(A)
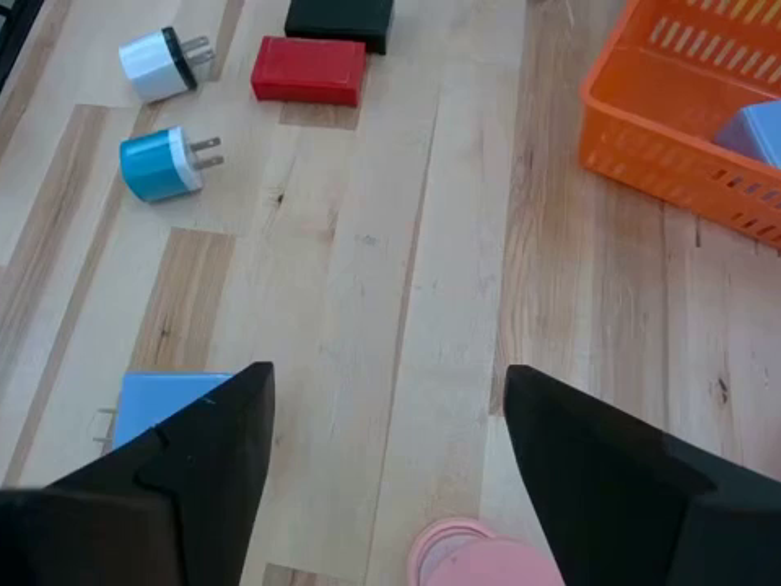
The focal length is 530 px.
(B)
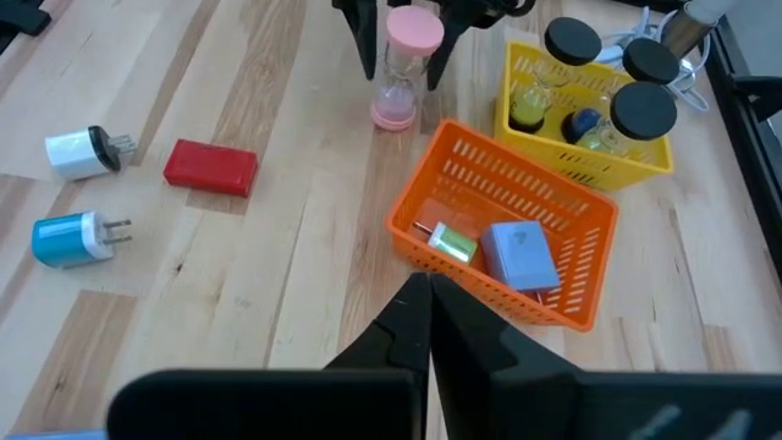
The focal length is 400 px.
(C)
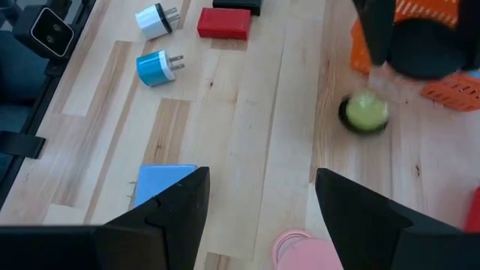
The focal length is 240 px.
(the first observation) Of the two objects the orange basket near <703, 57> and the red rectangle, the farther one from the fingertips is the orange basket.
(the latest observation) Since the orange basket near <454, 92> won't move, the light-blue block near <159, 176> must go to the right in the image to meet it.
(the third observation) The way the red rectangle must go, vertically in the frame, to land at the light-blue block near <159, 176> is down.
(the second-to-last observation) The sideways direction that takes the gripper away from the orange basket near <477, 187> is left.
